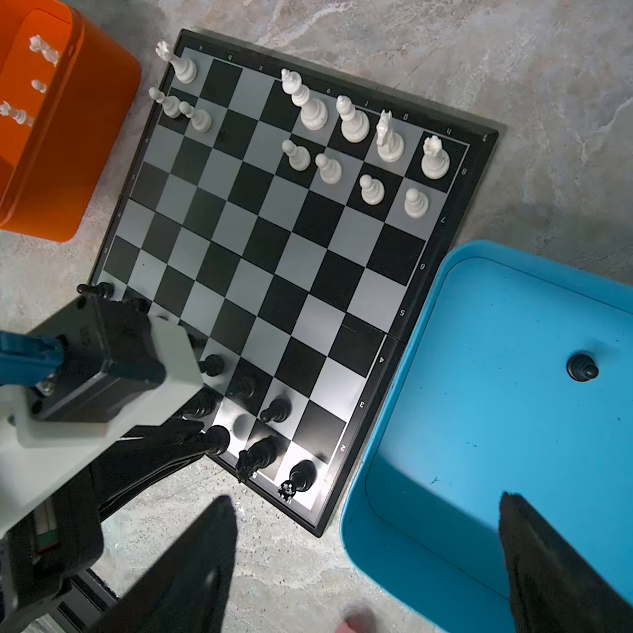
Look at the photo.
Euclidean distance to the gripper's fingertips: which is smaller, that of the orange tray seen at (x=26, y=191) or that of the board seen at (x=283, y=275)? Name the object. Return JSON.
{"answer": "board"}

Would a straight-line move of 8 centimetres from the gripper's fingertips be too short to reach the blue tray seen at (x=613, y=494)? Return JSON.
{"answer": true}

